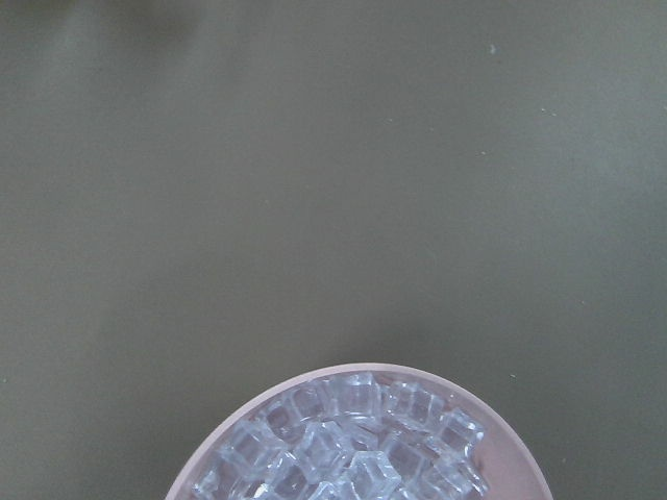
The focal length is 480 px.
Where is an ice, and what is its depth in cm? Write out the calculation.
Location: (418, 408)
Edges: (389, 390), (439, 422)
Size in pixels = √((439 − 389)² + (422 − 390)²) = 59 px
True size ≈ 3.1 cm
Depth = focal length × true size / size in pixels = 480 × 3.1 / 59 = 25.2 cm
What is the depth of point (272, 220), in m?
0.33
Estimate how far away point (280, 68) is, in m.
0.34
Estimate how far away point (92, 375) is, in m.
0.30
